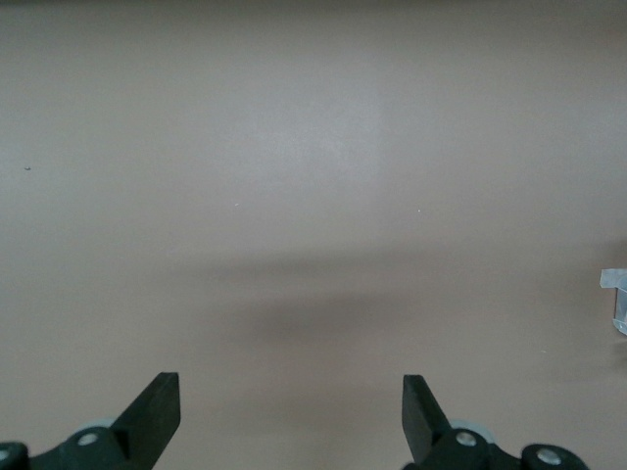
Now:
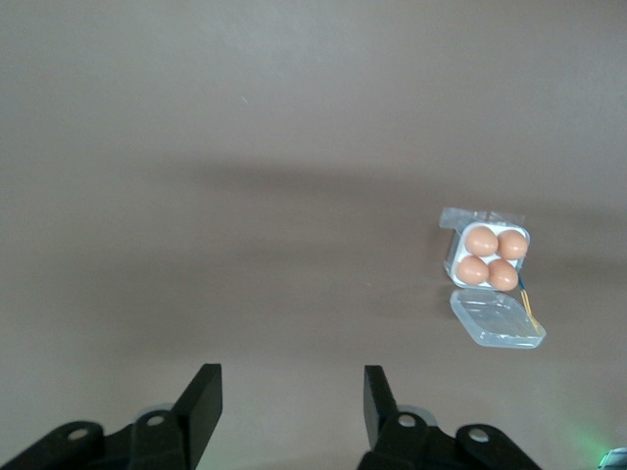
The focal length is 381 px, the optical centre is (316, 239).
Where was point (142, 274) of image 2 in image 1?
[342, 368]
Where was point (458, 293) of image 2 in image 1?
out of view
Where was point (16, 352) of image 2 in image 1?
[237, 453]
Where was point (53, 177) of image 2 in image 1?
[272, 295]
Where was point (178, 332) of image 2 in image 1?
[374, 420]
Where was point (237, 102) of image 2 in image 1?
[412, 212]
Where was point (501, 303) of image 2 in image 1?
out of view
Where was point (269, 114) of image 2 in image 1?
[438, 217]
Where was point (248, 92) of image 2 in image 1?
[420, 203]
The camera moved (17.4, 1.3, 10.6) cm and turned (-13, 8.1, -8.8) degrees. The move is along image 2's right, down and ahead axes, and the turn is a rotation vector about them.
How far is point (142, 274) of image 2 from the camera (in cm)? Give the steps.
In image 1: (342, 368)
Lens distortion: small
Without the rotation = (342, 368) rotated by (13, -8.1, 8.8) degrees = (275, 276)
Parallax in x = 275 - 142 = 133 px
Pixels from centre = 275 - 316 = -41 px
Depth = (focal length · move right - pixels from centre · move ahead) / parallax = (381 · 17.4 - (-41) · 10.6) / 133 = (6629.4 - (-434.6)) / 133 = 7064 / 133 = 53.1 cm
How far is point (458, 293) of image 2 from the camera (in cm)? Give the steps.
In image 1: out of view, so can't triangulate
Estimated depth ≈ 55.3 cm
